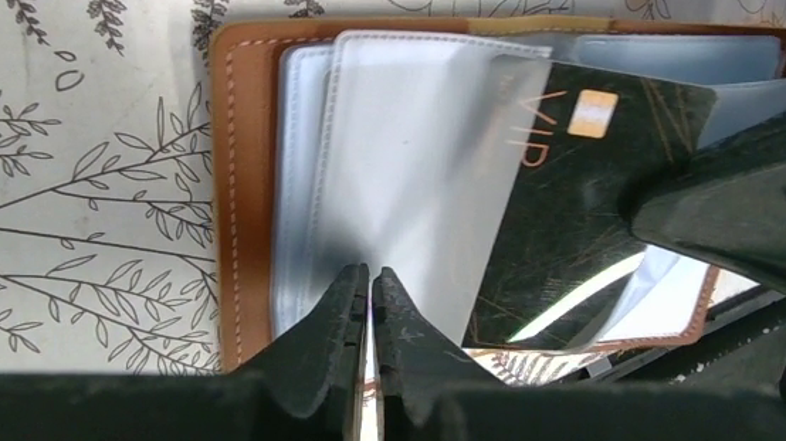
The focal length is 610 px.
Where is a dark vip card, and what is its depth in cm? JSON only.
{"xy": [620, 124], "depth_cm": 14.5}
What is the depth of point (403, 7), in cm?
14.0
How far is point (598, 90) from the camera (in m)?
0.14
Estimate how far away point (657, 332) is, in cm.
19.6
